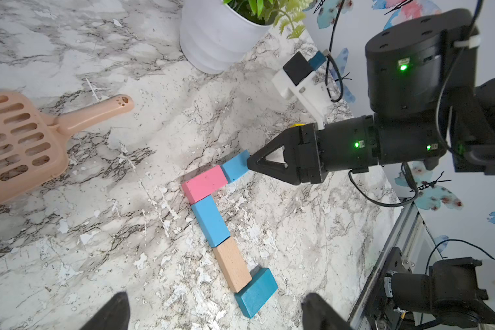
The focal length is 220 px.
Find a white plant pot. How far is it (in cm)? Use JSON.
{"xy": [219, 35], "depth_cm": 29.6}
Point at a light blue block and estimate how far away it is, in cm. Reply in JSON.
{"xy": [234, 167], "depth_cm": 32.8}
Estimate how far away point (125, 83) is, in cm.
29.6
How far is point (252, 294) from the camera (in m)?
0.28
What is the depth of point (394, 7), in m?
0.53
